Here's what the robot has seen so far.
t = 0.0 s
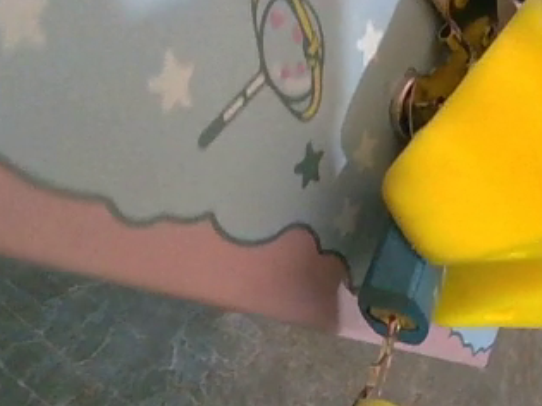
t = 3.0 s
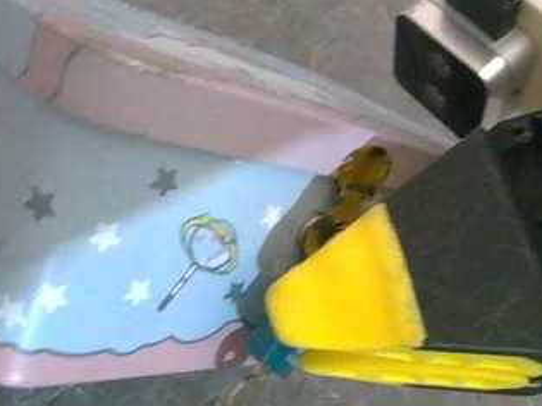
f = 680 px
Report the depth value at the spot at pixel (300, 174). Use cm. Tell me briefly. That's 16.8 centimetres.
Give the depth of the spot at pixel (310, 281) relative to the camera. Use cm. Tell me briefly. It's roughly 16.1 centimetres from the lens.
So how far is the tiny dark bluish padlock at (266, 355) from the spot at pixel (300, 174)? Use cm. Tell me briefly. About 4.5 centimetres apart.
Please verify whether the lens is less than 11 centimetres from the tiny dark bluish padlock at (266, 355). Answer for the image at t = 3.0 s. No
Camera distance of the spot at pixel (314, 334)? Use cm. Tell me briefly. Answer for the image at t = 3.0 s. 15.9 centimetres.
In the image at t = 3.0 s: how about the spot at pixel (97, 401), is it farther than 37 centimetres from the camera No
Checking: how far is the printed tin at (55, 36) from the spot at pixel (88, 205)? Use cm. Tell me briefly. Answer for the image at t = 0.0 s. My estimate is 1.6 centimetres.
